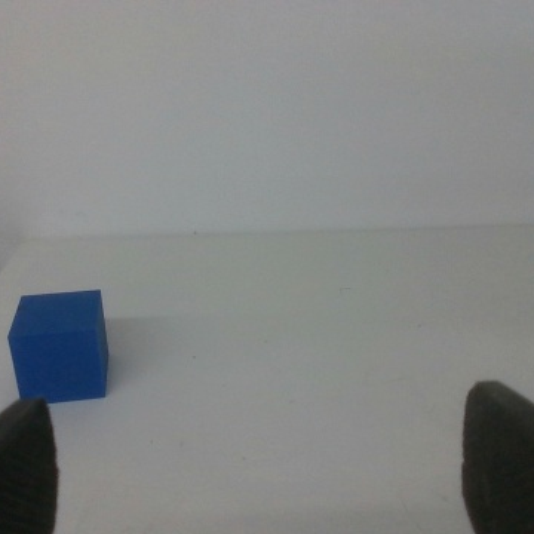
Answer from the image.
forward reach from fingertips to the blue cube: 25.5 cm
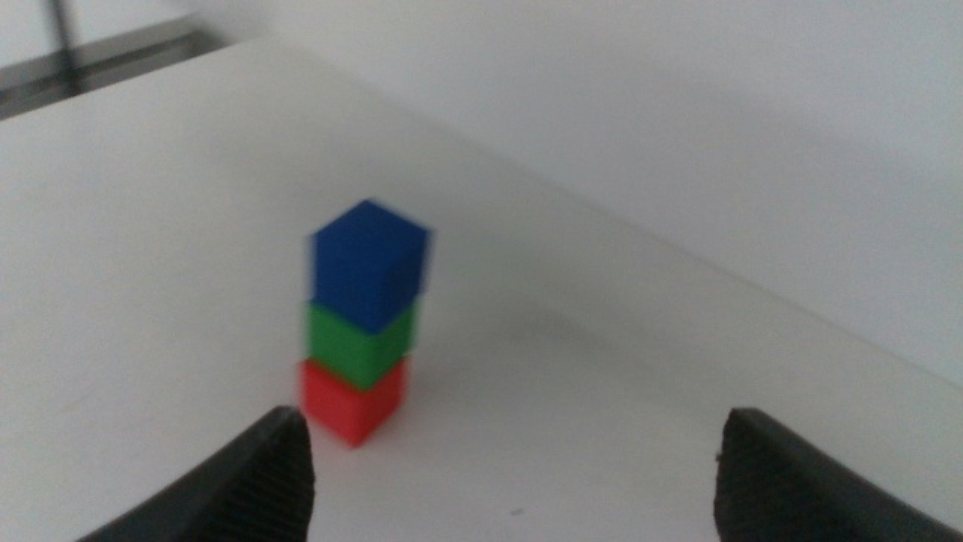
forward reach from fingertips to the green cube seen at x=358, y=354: 25.5 cm
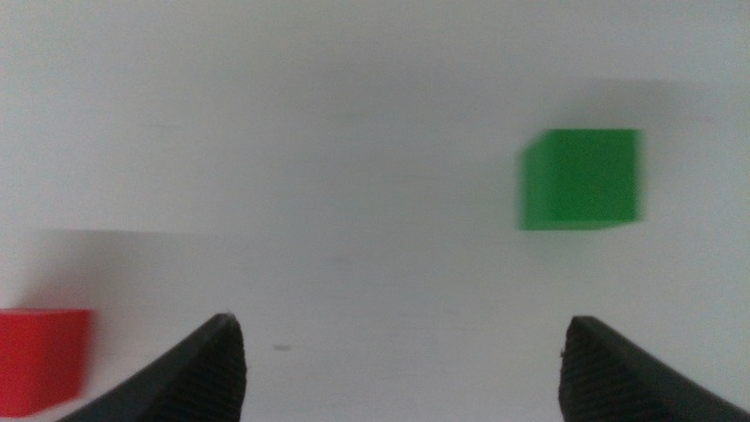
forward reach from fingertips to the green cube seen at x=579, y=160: 17.3 cm
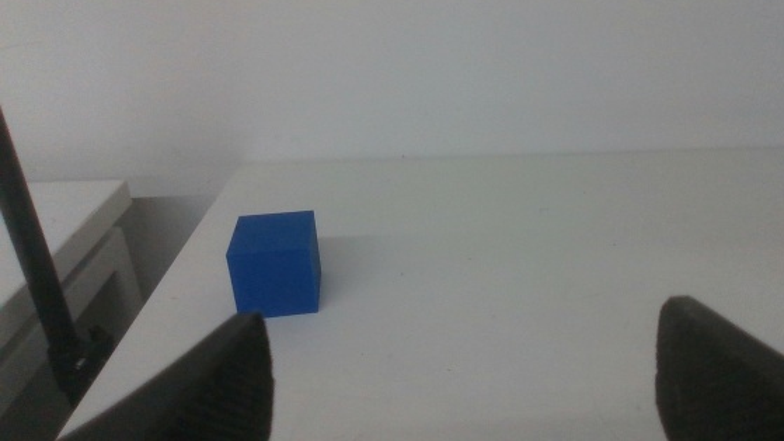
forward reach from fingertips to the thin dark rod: 27.2 cm
